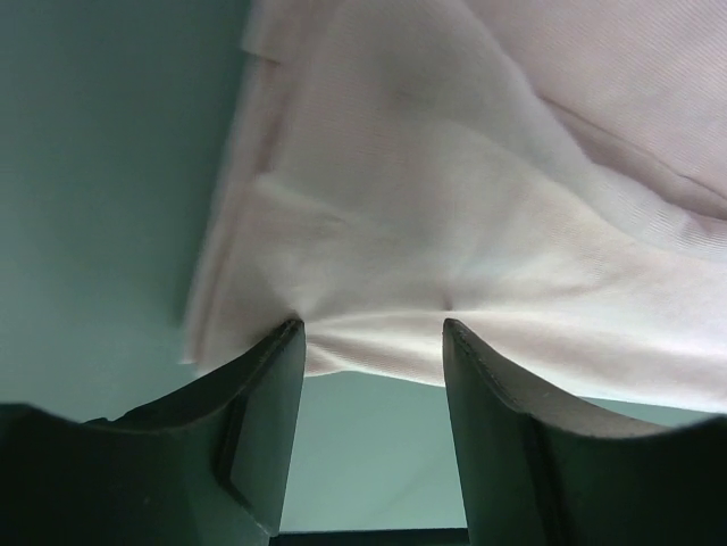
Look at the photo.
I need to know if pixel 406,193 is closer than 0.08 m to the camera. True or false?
False.
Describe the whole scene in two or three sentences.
A pale pinkish-white cloth lies with folds and wrinkles on a plain grey-green surface. Two dark gripper fingers reach in from the bottom of the view, with their tips at the lower edge of the cloth.
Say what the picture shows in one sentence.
The picture shows a dark two-fingered gripper at the edge of a pale, folded piece of fabric on a greenish surface.
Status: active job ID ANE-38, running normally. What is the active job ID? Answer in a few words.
ANE-38
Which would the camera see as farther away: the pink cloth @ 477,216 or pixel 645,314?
pixel 645,314
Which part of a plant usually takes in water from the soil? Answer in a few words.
The roots
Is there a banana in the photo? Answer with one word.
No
